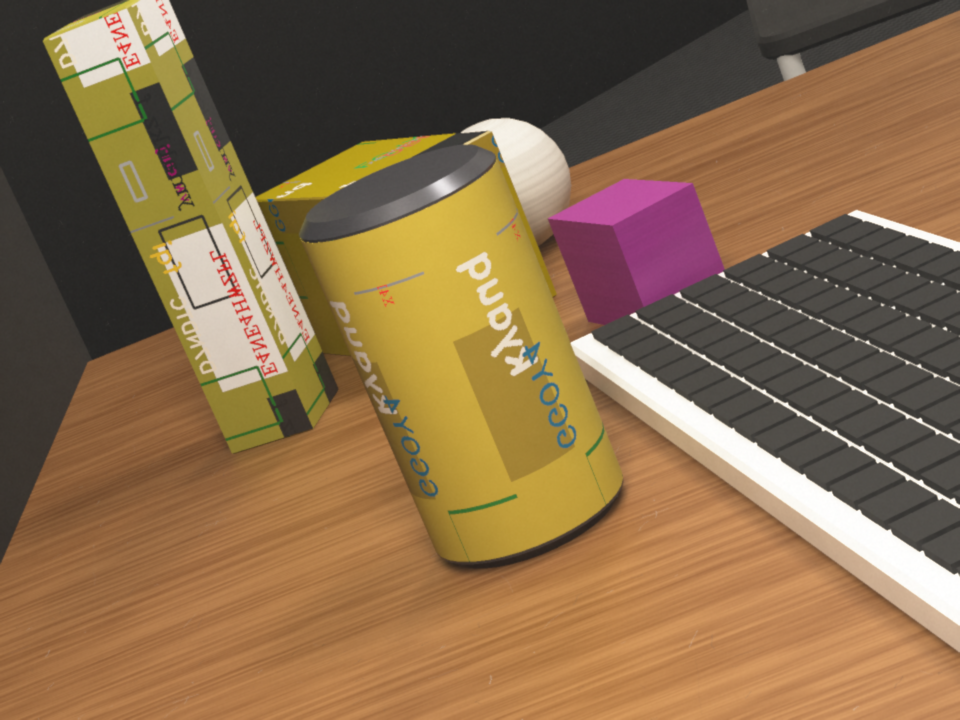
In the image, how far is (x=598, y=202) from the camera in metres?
0.830

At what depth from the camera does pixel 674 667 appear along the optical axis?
535 millimetres

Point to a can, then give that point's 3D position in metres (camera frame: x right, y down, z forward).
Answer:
(464, 356), at (-0.005, -0.001, 0.615)

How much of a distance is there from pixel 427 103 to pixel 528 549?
415.9 cm

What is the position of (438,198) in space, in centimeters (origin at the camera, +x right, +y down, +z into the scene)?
(-1.2, -4.8, 60.4)

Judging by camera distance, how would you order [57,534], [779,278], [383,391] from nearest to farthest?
1. [383,391]
2. [779,278]
3. [57,534]

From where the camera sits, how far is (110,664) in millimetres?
695

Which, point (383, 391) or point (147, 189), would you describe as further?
point (147, 189)

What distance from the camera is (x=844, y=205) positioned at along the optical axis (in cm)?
86.5

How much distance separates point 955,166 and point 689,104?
12.246ft

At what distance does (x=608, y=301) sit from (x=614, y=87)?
4300 mm

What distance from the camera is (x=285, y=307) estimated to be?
34.18 inches

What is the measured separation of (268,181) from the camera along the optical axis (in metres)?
4.484

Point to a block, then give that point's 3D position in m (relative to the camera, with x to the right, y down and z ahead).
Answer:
(635, 246), at (0.060, -0.044, 0.792)

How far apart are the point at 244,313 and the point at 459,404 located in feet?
0.802

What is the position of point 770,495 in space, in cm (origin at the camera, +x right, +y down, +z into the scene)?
(8.4, 3.9, 58.7)

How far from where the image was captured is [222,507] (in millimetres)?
808

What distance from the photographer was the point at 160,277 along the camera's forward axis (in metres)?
0.845

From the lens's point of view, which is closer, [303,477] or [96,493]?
[303,477]
